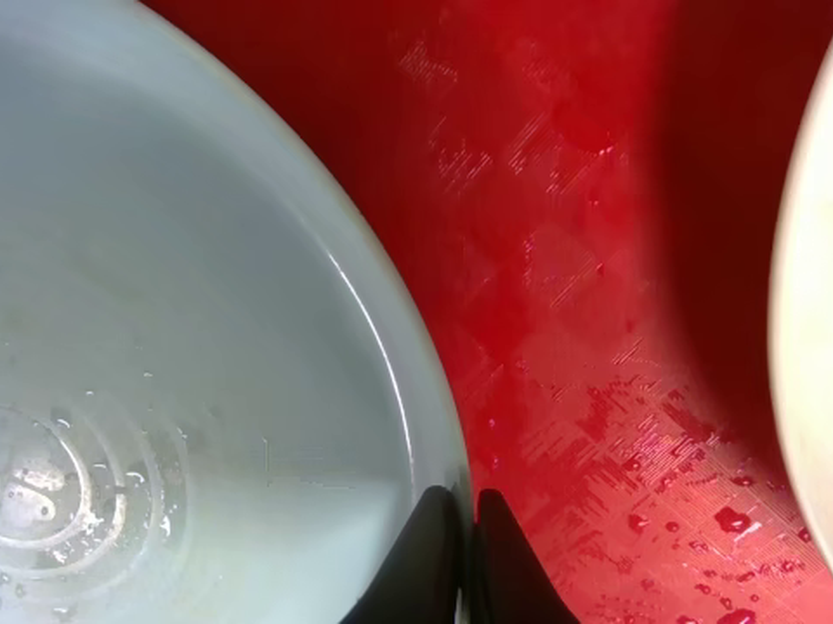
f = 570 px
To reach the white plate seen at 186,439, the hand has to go left.
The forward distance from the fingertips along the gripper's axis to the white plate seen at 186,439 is 0.021 meters.
